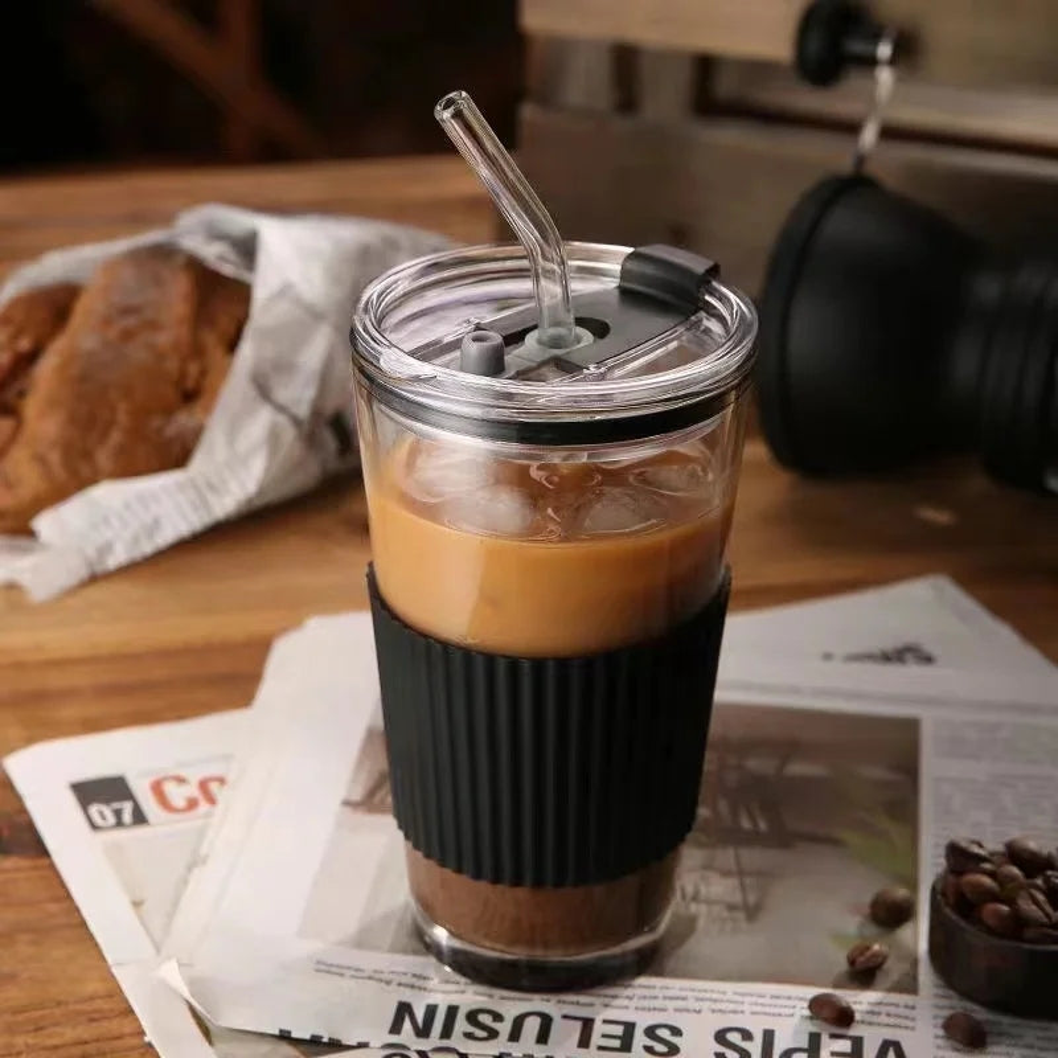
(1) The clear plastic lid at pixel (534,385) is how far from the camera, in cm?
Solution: The depth of the clear plastic lid at pixel (534,385) is 49.3 cm.
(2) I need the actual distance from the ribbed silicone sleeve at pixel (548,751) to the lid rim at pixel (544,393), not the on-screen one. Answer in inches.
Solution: The direct distance between the ribbed silicone sleeve at pixel (548,751) and the lid rim at pixel (544,393) works out to 3.8 in.
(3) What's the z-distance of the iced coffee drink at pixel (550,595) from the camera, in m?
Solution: The iced coffee drink at pixel (550,595) appears at a camera distance of 0.516 m.
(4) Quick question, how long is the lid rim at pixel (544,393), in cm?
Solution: The maximum extent of the lid rim at pixel (544,393) is roughly 8.8 cm.
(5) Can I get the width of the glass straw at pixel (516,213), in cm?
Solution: For the glass straw at pixel (516,213), the width is 0.9 cm.
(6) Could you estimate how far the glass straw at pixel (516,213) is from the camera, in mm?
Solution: The glass straw at pixel (516,213) appears at a camera distance of 524 mm.
